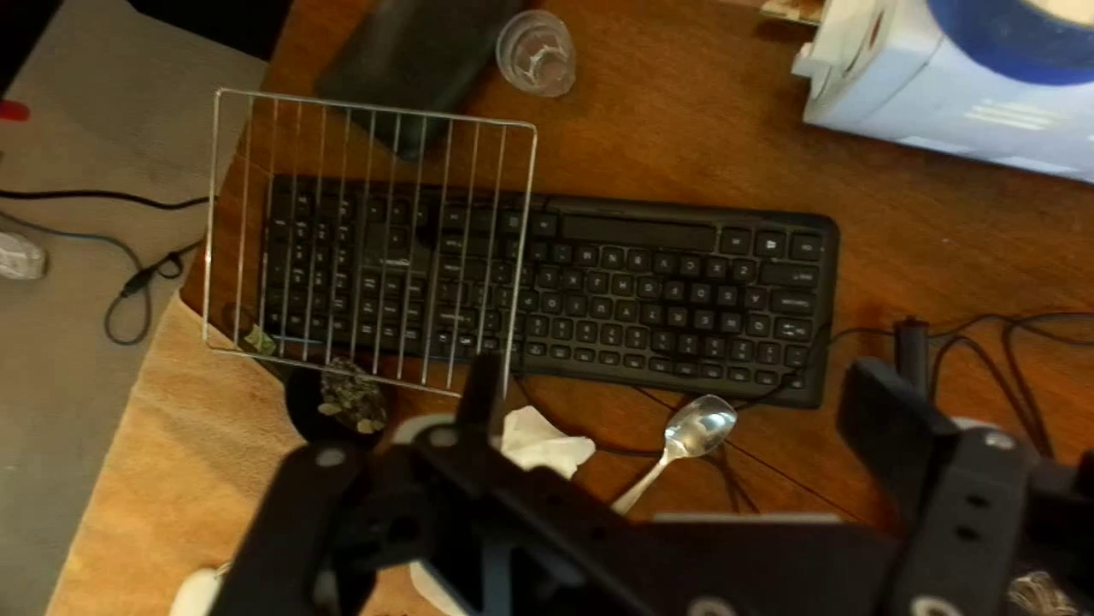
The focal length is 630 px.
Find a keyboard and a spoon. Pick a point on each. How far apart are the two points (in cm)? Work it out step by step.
Keyboard: at (673, 293), depth ≈ 45.2 cm
Spoon: at (701, 424), depth ≈ 44.8 cm
Gap in the image plane ≈ 9.5 cm
Depth gap = 45.2 - 44.8 = 0.4 cm
Distance = √(gap in the image plane² + depth gap²) = √(9.5² + 0.4²) = 9.5 cm
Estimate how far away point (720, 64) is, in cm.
44.4
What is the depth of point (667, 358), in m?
0.46
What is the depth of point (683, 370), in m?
0.45
